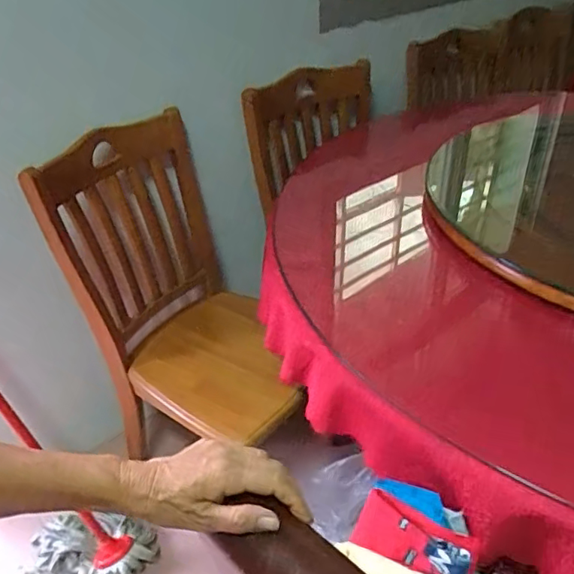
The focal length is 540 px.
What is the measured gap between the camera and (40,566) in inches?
45.65

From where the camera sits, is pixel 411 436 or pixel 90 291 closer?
pixel 411 436

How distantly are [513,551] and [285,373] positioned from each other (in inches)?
16.19

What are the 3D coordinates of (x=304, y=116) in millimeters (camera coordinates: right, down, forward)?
(47, -455, 1457)

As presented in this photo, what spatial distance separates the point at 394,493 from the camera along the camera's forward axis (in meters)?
0.659

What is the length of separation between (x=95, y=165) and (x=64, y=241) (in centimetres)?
16.2

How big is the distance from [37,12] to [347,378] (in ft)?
4.059

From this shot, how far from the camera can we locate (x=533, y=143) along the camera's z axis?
2.046m

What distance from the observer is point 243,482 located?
16.23 inches

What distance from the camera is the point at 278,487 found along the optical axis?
418 mm

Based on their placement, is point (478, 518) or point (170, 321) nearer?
point (478, 518)

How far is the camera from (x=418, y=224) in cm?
230.7

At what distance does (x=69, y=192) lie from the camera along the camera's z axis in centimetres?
103.4

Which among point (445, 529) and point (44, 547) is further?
point (44, 547)

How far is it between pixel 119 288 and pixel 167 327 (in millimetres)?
145

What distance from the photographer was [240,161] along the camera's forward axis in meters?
1.486

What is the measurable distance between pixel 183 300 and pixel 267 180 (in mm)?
406

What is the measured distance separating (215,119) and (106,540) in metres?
1.062

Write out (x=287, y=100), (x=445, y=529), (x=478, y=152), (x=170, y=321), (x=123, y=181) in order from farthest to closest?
(x=478, y=152) → (x=287, y=100) → (x=170, y=321) → (x=123, y=181) → (x=445, y=529)

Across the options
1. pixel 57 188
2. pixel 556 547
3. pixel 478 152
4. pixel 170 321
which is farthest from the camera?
pixel 478 152

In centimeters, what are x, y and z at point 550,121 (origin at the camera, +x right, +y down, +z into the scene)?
(89.4, -56.2, 184.8)

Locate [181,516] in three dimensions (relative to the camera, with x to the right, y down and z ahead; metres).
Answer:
(-0.080, 0.173, 0.406)

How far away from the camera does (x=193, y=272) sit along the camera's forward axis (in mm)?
1341
